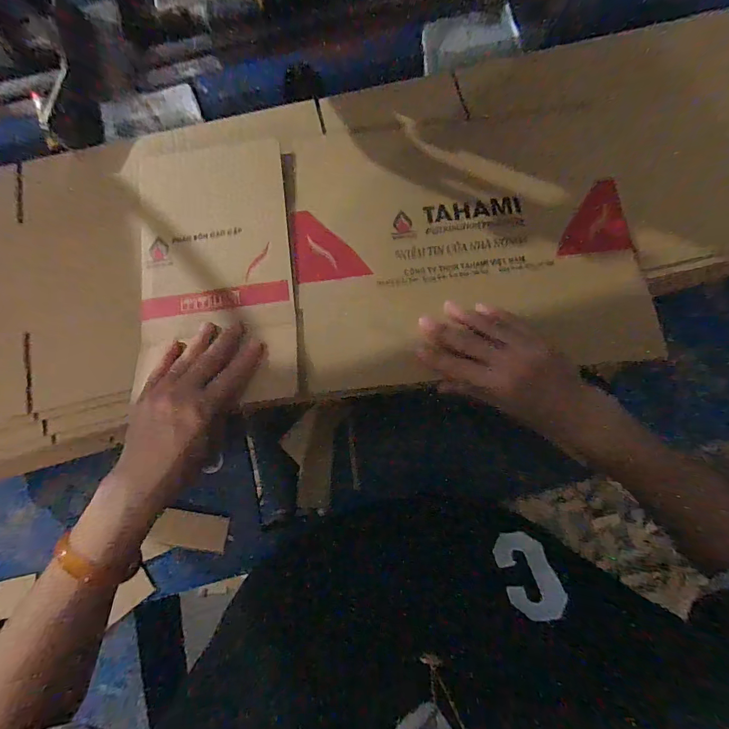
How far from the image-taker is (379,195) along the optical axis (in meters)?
0.380

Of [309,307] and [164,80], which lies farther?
[164,80]

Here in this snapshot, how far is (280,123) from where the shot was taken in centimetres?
38.7

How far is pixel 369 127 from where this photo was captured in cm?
39.6

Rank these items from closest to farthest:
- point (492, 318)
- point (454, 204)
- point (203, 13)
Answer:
1. point (492, 318)
2. point (454, 204)
3. point (203, 13)

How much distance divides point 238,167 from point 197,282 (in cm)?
12.7

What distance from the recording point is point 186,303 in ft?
1.212

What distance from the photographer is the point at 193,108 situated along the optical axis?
1.440ft

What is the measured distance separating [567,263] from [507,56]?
0.887 ft

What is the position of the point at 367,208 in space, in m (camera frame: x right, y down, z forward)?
(0.003, -0.157, 0.380)

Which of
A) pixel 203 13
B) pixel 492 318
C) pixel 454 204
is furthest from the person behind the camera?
pixel 203 13

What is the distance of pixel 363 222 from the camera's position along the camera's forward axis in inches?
14.87

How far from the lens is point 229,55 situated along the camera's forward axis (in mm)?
432

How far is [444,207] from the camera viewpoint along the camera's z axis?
37.7cm

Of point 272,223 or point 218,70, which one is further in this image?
point 218,70

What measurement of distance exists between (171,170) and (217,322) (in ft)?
0.577

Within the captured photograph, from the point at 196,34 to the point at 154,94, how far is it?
0.084 metres

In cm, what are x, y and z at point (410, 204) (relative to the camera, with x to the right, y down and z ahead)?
(4.5, -16.0, 37.8)

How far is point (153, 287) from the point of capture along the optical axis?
377mm

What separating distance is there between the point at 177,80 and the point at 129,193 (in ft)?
0.502

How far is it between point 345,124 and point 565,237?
252 millimetres

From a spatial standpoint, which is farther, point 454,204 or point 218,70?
point 218,70

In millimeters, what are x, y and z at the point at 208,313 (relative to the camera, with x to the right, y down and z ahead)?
(-149, -50, 366)
